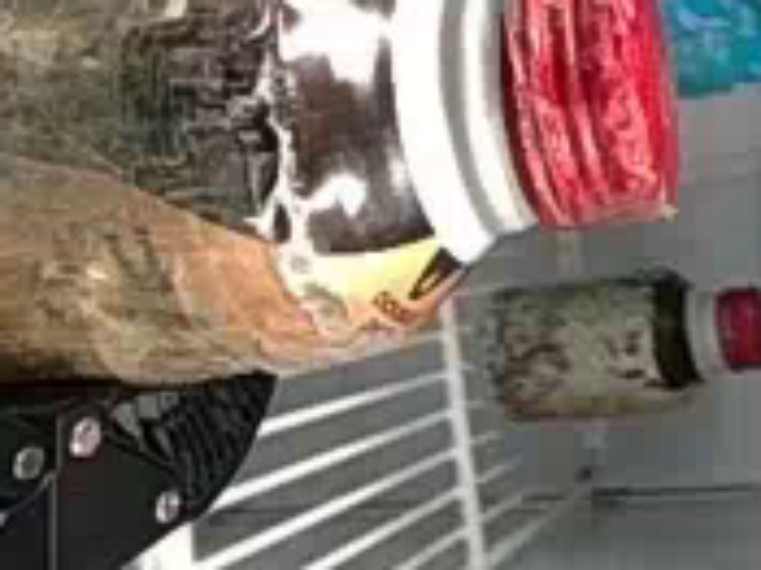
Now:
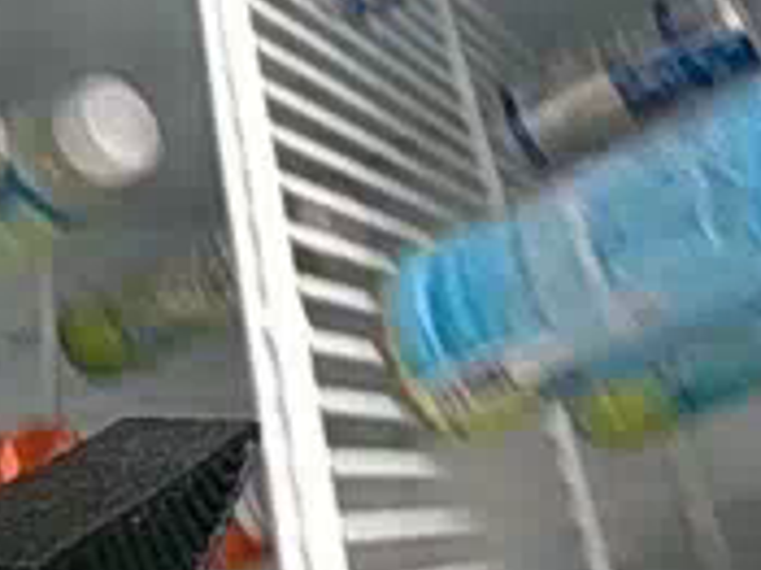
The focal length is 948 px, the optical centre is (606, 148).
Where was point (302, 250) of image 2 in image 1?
out of view
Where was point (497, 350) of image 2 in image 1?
hidden
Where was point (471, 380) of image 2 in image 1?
hidden
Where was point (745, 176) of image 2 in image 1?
out of view
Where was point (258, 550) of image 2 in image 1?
hidden
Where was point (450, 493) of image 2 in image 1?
hidden
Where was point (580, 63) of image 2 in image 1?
out of view
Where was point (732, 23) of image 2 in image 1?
out of view
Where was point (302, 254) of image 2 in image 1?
out of view
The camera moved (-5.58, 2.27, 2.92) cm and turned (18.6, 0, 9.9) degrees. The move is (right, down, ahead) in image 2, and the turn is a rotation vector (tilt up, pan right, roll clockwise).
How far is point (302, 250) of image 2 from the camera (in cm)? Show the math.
Same point in image 1: out of view, so can't triangulate
Estimated depth ≈ 27.9 cm
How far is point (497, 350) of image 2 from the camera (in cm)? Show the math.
Same point in image 1: hidden, so can't triangulate
Estimated depth ≈ 27.5 cm
